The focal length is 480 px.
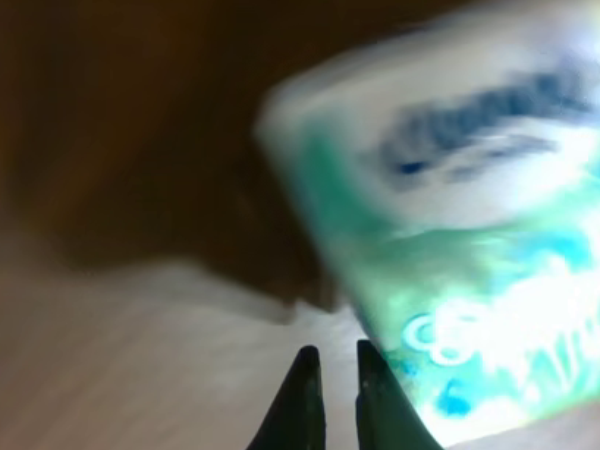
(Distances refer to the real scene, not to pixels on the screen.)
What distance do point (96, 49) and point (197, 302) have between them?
0.053 meters

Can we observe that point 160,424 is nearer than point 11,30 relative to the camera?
No

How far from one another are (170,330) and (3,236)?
38 millimetres

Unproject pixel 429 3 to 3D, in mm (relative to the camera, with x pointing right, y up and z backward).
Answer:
(24, 40, -84)

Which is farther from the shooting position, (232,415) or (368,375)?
(232,415)

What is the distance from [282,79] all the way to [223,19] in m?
0.014

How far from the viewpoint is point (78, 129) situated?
8.7 cm

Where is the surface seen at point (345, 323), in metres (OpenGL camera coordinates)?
(0.011, -0.023, -0.111)

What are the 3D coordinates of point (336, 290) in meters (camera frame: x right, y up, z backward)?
(0.008, -0.015, -0.107)

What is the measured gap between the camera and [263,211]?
3.83 inches

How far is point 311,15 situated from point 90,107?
0.140ft

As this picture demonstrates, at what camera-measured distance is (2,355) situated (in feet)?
0.343

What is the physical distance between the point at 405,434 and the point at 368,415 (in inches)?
0.52

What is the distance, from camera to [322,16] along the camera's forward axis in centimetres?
8.3

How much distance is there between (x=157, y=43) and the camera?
0.271 ft

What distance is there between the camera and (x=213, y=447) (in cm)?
12.2

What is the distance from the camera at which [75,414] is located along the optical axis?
11.3cm

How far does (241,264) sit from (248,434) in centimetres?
4.9

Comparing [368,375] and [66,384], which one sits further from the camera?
[66,384]

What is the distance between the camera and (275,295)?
0.347ft

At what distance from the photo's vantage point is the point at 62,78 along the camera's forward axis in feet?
0.273
